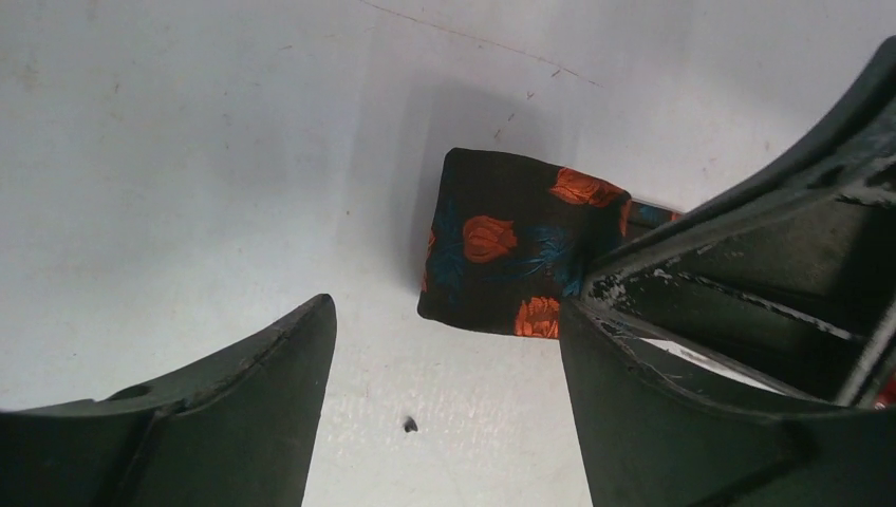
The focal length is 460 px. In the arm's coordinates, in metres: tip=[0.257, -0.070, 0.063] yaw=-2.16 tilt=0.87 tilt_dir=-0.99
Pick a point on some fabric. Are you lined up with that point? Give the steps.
Fabric: at (530, 219)
Spot straight below the gripper: (390, 282)
Error right in the picture ≈ 0.038 m
Error up in the picture ≈ 0.028 m
Picture right, in the arm's axes = (cos(yaw), sin(yaw)) = (cos(-2.16), sin(-2.16)) = (-0.556, -0.831)
Picture up, in the arm's axes = (-sin(yaw), cos(yaw)) = (0.831, -0.556)
Move = error right × picture right + error up × picture up = 0.038 × (-0.556, -0.831) + 0.028 × (0.831, -0.556) = (0.002, -0.047) m
New position = tip + move = (0.257, -0.070) + (0.002, -0.047) = (0.259, -0.117) m
Distance to move = √(0.002² + (-0.047)²) = 0.047 m
Lined up (within 0.02 m)? 0.047 ≥ 0.02, so no
